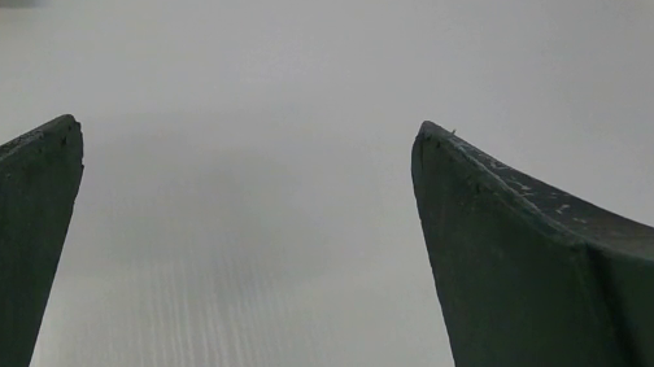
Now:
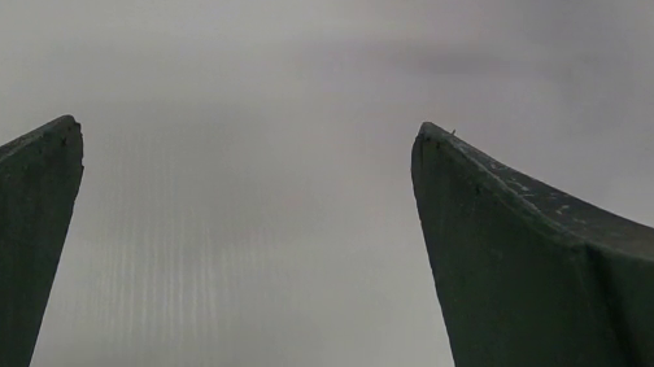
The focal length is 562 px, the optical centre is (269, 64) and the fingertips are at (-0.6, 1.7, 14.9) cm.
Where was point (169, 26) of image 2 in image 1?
[148, 85]
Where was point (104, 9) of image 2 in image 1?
[81, 80]
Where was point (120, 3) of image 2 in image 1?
[95, 72]
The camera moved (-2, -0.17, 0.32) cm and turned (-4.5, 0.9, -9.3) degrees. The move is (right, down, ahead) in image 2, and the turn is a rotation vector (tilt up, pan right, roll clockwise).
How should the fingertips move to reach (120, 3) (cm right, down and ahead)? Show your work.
In image 1: (95, 72)
Lens distortion: small
Corrected for the turn = (95, 72) rotated by (4.5, -0.9, 9.3) degrees = (89, -1)
Parallax in x = 89 - 120 = -31 px
Pixels from centre = 89 - 269 = -180 px
Depth = (focal length * move right - pixels from centre * move ahead) / parallax = (562 * (-2) - (-180) * 0.32) / (-31) = (-1124 - (-57.6)) / (-31) = -1066.4 / (-31) = 34.4 cm
Right of the camera = (x - centre x) * depth / focal length = (120 - 269) * 34.4 / 562 = -9.1 cm
Down from the camera = (y - centre y) * depth / focal length = (3 - 64) * 34.4 / 562 = -3.7 cm
Offset = (right, down, depth) - fingertips = (-9.1, -3.7, 34.4) - (-0.6, 1.7, 14.9) = (-8.5, -5.4, 19.5) cm
Between the fingers? no
